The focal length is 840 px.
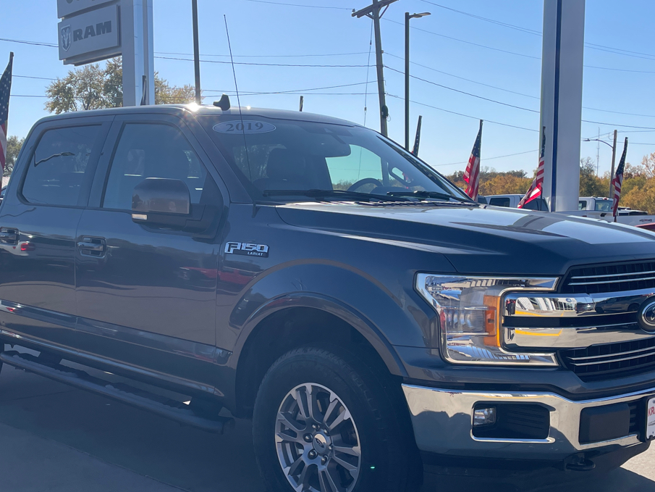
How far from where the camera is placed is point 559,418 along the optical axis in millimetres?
3275

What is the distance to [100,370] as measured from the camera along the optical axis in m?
4.95

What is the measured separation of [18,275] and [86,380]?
983mm

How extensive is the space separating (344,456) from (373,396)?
355mm

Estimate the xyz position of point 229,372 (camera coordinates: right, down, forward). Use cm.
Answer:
(-48, 62, 412)

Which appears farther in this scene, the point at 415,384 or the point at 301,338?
the point at 301,338

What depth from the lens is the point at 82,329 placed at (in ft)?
16.4

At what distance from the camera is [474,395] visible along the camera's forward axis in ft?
10.8

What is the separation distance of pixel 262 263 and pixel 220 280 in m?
0.30

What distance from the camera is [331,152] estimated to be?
4.84m

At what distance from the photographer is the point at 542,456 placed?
129 inches

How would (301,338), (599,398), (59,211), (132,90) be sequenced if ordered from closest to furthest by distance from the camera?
(599,398) < (301,338) < (59,211) < (132,90)

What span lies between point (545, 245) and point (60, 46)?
1432cm

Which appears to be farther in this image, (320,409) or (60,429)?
(60,429)

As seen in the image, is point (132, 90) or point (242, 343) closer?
point (242, 343)

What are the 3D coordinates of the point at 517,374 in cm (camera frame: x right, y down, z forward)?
(74, 50, 334)

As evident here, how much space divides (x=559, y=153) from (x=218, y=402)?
13580 mm

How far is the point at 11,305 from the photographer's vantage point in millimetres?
5601

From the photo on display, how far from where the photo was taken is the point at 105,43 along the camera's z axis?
14.7 m

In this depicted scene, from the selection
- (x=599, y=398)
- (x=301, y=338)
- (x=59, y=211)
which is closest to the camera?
(x=599, y=398)

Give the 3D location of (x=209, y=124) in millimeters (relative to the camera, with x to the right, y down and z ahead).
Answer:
(-642, -653, 4587)

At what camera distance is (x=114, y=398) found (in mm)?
4712

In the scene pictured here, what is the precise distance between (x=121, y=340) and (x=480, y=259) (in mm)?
2260
